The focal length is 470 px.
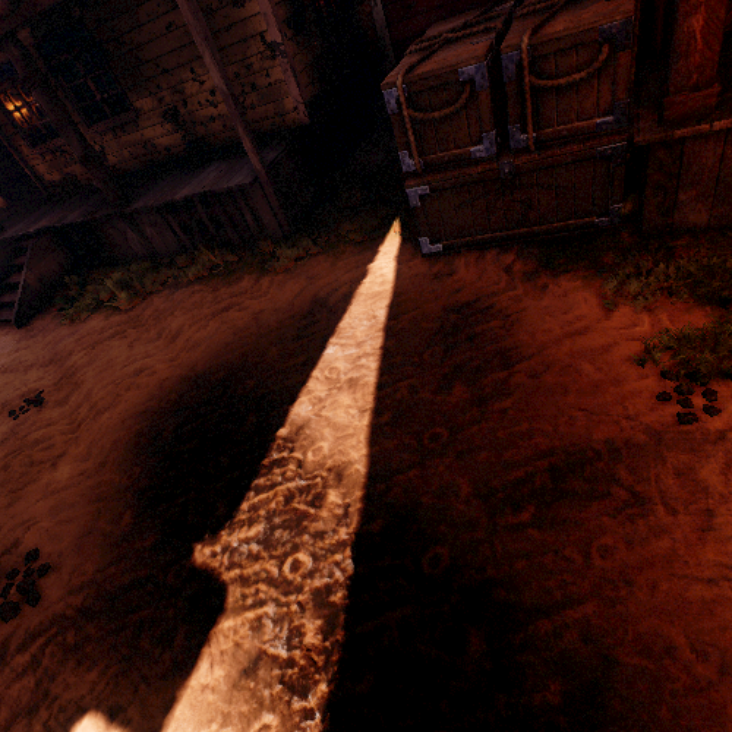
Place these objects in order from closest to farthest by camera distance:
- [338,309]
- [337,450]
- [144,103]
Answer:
[337,450], [338,309], [144,103]

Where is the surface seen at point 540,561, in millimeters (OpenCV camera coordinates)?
(1035, 1167, 2739)

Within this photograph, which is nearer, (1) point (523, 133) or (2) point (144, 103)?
(1) point (523, 133)

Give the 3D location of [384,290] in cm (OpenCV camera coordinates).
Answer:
(20, -83, 540)

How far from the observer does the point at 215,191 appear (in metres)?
6.86

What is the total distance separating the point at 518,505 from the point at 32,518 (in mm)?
4564

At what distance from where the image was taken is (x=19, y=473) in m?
5.04

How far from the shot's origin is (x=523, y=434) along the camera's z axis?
11.3 ft

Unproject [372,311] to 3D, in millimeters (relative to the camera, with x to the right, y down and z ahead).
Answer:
(67, -579, 5179)

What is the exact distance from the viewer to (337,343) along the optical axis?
4957mm

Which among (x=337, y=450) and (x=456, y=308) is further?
(x=456, y=308)

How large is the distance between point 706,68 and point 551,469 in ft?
10.5

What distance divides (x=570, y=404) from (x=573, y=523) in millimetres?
963

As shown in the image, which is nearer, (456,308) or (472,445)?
(472,445)

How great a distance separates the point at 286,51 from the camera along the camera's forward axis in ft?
23.5

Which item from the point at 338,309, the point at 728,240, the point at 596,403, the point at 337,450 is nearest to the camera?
the point at 596,403

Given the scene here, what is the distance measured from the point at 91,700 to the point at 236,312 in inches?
171

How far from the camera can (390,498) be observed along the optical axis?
3369 mm

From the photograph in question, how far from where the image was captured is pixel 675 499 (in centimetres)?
278

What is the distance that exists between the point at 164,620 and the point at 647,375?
154 inches

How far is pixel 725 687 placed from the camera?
6.89 ft

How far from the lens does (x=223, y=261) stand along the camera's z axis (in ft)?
24.5

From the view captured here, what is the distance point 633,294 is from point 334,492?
3.01 meters
